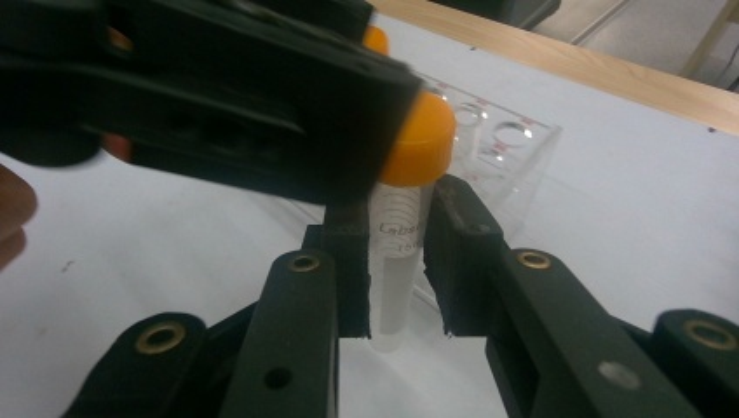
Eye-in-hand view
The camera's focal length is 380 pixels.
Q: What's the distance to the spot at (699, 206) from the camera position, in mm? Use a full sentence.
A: Along the camera's viewing axis, the spot at (699, 206) is 231 millimetres out.
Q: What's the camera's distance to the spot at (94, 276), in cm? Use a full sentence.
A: Relative to the camera, the spot at (94, 276) sits at a depth of 21.9 centimetres.
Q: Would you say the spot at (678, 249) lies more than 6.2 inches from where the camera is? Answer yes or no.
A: Yes.
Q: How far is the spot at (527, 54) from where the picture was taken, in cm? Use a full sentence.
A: From the lens, the spot at (527, 54) is about 39.1 centimetres away.
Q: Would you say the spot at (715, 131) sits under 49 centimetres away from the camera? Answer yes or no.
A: Yes.
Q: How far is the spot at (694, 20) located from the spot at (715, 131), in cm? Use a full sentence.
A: The distance separating the spot at (694, 20) and the spot at (715, 131) is roughly 222.8 centimetres.
